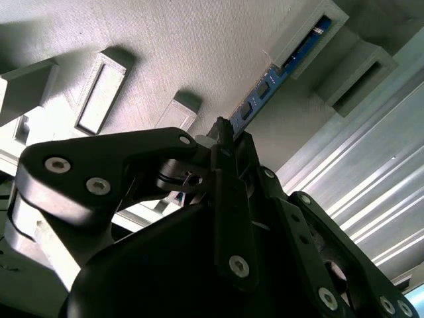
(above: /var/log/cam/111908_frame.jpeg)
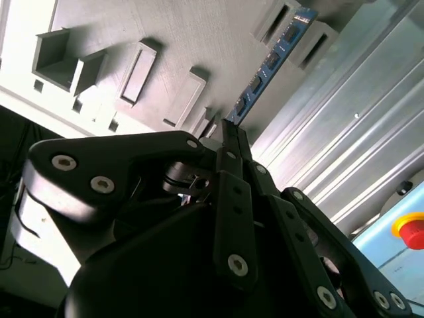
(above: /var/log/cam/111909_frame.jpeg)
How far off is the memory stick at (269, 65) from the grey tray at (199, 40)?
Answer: 3.3 in.
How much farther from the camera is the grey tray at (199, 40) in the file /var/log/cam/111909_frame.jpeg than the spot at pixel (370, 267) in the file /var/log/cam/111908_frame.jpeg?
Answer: 4.9 in.
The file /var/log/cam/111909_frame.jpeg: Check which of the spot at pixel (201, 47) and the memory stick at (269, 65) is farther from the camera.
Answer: The spot at pixel (201, 47).
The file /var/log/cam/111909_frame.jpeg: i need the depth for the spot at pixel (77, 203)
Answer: 2.7 in.
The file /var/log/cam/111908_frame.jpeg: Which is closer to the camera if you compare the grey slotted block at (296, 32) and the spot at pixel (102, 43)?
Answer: The grey slotted block at (296, 32).
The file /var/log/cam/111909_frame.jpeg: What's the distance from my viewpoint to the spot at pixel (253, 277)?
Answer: 2.6 in.
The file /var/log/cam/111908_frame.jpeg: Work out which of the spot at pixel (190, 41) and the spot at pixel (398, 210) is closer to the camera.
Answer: The spot at pixel (190, 41).
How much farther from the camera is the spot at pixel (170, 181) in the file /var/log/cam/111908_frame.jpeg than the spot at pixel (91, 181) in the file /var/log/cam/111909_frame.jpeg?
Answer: 1.6 in.
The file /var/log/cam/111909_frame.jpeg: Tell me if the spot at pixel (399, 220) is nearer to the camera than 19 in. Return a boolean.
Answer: True
